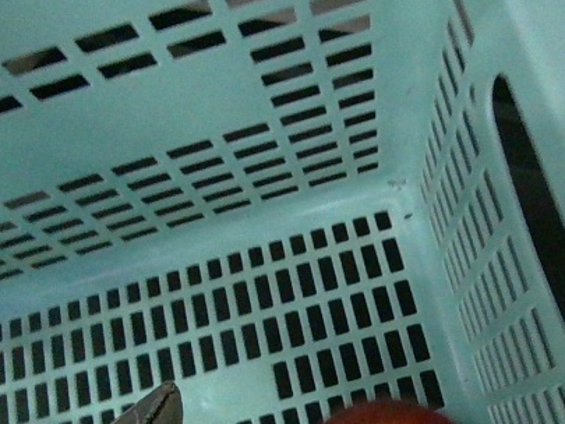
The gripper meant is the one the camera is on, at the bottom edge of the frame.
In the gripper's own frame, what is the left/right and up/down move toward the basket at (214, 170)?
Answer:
8.6 cm to the left, 2.4 cm down
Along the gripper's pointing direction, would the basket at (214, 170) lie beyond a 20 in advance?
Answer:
No
